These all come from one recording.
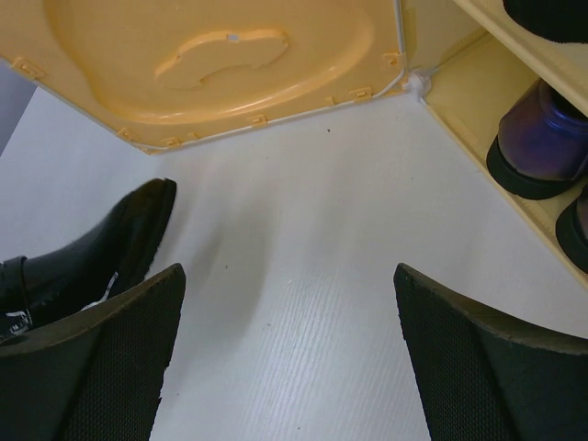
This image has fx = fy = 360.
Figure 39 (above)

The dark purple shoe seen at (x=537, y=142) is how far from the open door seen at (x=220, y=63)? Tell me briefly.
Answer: Close to 28.1 centimeters.
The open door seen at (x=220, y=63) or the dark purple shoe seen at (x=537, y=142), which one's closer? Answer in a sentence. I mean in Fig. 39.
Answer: Pretty sure it's the dark purple shoe.
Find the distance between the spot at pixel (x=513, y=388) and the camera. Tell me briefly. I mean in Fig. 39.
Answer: Somewhere near 6.9 centimeters.
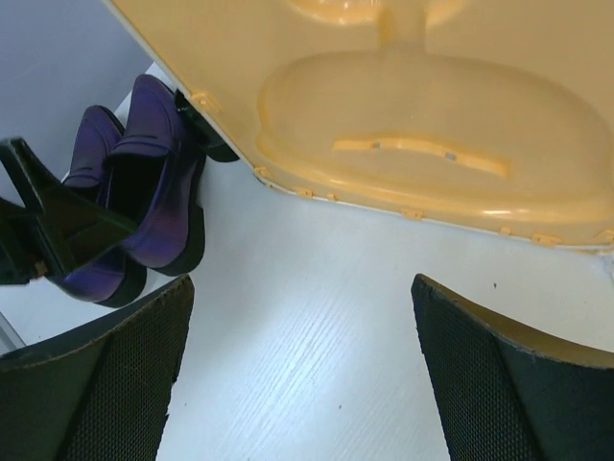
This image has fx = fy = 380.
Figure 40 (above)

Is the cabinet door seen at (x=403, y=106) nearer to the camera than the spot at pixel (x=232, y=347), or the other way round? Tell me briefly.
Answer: Should be the cabinet door seen at (x=403, y=106).
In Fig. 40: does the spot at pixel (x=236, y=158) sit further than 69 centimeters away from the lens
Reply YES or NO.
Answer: NO
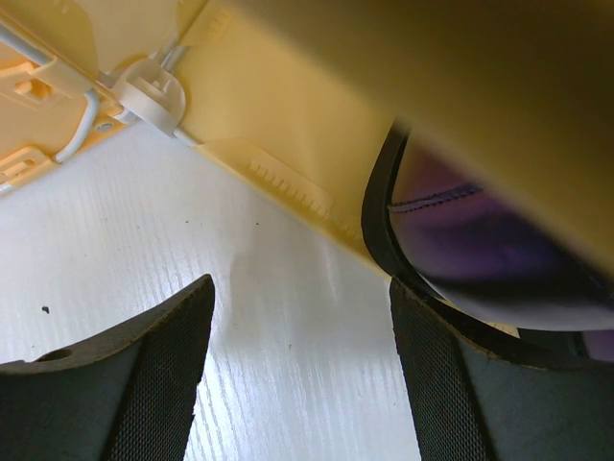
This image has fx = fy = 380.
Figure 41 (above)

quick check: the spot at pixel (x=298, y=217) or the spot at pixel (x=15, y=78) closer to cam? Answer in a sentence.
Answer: The spot at pixel (x=15, y=78) is in front.
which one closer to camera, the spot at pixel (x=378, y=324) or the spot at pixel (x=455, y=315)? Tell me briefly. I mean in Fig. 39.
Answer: Closer: the spot at pixel (x=455, y=315)
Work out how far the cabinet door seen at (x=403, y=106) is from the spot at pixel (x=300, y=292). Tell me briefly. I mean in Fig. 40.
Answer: Best guess: 24.3 centimeters.
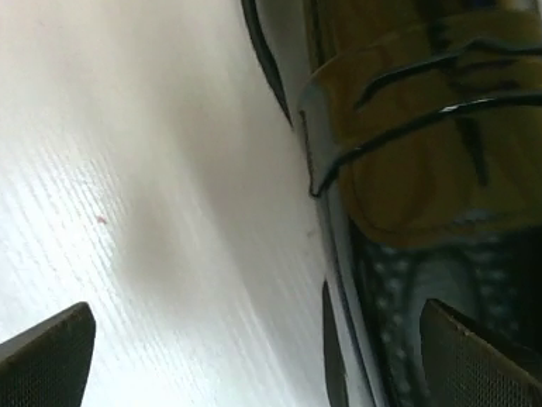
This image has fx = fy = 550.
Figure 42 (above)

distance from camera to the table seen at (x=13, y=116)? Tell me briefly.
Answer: Depth: 20.7 centimeters.
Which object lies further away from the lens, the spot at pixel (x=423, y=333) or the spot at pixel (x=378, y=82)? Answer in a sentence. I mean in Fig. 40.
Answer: The spot at pixel (x=378, y=82) is further away.
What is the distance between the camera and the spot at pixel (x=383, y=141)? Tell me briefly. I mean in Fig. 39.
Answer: Depth: 38.2 centimeters.
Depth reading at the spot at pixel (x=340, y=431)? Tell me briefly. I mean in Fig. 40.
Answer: 36.5 centimeters.
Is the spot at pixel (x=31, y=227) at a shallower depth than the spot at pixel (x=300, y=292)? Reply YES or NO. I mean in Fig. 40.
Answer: YES
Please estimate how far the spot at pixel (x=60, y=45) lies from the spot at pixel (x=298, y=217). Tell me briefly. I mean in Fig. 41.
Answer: Estimated: 10.4 centimeters.
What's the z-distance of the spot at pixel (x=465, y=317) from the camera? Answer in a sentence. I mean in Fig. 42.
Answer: The camera is 12.7 centimeters from the spot at pixel (x=465, y=317).
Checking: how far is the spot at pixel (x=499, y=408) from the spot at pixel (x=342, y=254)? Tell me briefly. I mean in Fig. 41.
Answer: About 11.1 centimeters.
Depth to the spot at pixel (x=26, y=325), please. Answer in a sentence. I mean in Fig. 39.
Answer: It's roughly 25.6 centimeters from the lens.
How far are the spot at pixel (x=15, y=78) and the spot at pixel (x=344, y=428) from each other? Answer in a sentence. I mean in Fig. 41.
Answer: The distance is about 18.0 centimeters.
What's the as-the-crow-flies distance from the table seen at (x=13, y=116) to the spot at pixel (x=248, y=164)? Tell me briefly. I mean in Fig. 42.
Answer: About 9.0 centimeters apart.
